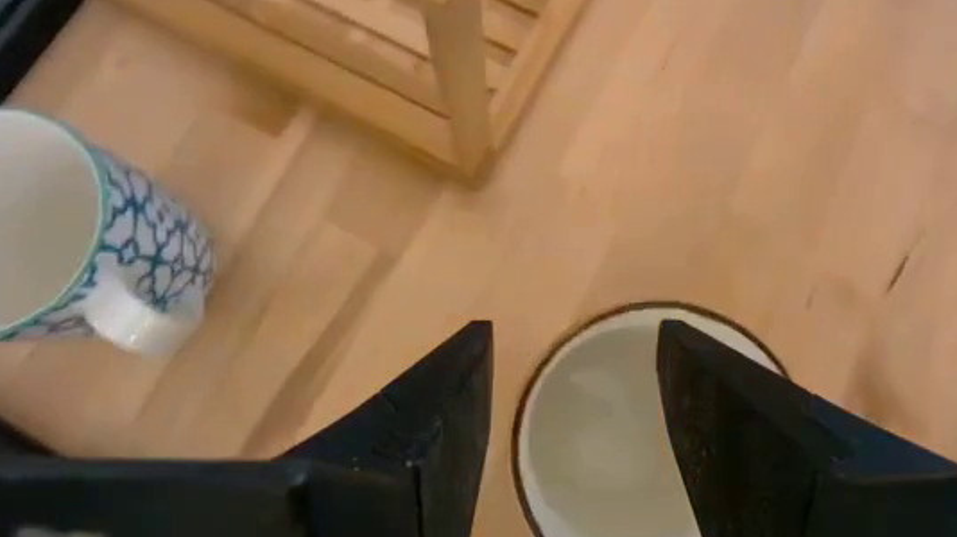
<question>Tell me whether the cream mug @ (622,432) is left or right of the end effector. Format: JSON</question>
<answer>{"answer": "right"}</answer>
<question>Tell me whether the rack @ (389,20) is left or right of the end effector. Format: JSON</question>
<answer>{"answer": "left"}</answer>
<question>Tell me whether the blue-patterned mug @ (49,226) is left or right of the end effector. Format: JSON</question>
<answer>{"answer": "left"}</answer>
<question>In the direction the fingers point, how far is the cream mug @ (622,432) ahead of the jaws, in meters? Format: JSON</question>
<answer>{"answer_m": 0.147}</answer>
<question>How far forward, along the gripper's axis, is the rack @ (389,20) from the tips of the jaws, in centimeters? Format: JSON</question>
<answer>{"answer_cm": 25.8}</answer>
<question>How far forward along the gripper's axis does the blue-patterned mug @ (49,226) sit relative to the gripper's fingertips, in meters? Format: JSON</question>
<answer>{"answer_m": 0.106}</answer>
